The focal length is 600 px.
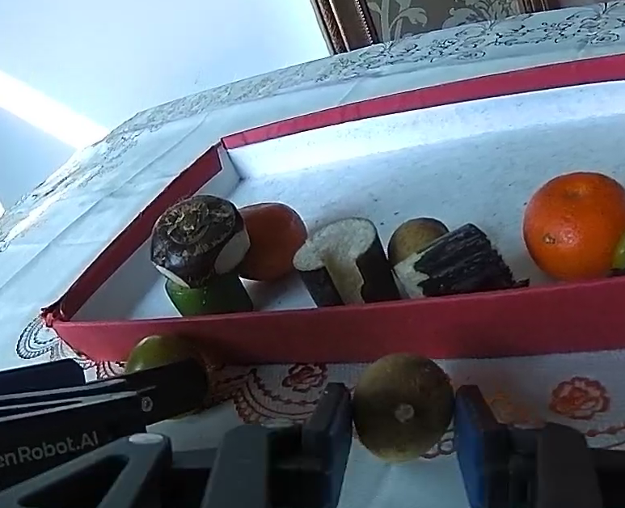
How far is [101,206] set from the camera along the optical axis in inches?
21.19

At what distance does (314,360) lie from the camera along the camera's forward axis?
225 millimetres

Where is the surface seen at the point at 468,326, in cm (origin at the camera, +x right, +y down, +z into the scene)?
(4.8, 2.3, 18.3)

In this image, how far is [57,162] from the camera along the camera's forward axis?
40.29 inches

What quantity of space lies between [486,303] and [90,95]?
970 millimetres

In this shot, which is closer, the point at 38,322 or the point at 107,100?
the point at 38,322

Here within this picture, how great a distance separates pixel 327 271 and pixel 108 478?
146 millimetres

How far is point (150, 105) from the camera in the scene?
1.016m

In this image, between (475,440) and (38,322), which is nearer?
(475,440)

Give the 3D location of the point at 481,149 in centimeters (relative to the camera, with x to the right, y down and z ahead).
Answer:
(9.3, -5.8, 32.2)

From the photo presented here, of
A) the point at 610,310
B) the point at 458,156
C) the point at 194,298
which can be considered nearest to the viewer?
the point at 610,310

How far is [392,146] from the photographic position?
1.206 ft

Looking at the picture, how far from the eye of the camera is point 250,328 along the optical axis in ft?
0.724

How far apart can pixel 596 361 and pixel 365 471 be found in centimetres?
8.1

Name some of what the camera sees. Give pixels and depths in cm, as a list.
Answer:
- brownish-green fruit (403, 416): 13.2 cm

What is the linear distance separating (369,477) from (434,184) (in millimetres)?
178

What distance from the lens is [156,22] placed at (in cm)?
95.3

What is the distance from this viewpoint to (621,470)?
0.251 ft
